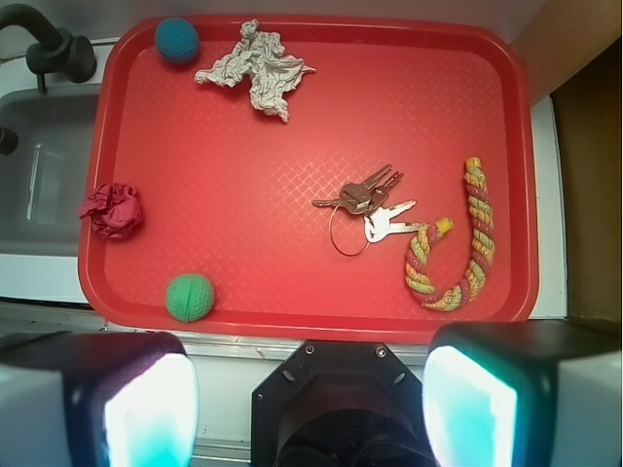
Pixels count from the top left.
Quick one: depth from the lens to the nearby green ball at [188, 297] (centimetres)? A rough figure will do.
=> 26 cm.
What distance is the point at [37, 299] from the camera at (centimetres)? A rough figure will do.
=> 31 cm.
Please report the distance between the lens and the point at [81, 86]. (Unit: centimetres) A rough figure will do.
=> 32 cm.
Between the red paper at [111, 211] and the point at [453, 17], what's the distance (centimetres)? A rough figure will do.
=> 36 cm.
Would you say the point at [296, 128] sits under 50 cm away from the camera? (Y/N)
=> Y.
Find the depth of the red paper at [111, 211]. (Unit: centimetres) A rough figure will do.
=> 27 cm.
